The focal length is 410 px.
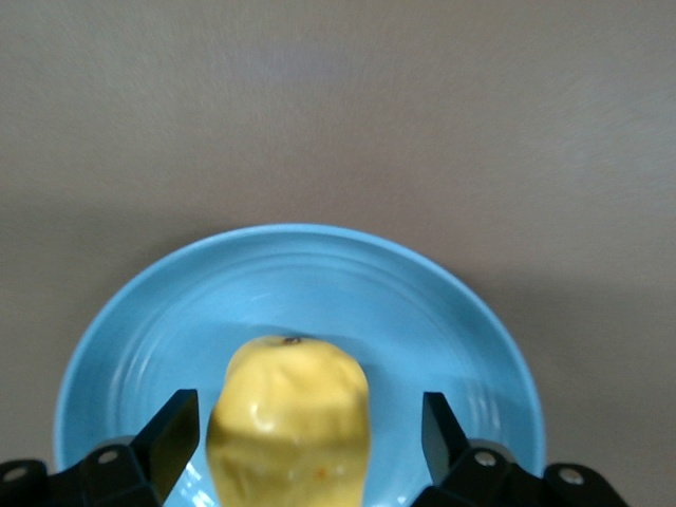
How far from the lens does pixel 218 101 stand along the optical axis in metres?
0.165

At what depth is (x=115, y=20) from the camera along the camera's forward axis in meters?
0.160

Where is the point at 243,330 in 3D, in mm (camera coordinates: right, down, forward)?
(-42, 33, 177)

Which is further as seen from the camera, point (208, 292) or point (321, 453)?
point (208, 292)

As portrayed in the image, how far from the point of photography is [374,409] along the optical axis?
0.183 m

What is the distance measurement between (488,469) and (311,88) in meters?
0.145

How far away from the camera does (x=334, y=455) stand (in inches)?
5.49

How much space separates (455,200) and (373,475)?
0.132 metres

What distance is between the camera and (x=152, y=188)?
0.172m

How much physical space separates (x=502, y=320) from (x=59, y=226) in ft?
0.647

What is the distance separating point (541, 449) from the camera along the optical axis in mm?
163

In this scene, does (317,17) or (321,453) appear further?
(317,17)

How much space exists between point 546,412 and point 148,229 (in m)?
0.197

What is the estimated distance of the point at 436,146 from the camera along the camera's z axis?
167 mm

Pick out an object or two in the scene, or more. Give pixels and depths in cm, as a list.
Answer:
- plate (317, 281): 17.3 cm
- potato (290, 424): 13.9 cm

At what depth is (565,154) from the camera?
167mm

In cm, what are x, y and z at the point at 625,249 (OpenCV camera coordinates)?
(12.2, -0.2, 17.4)
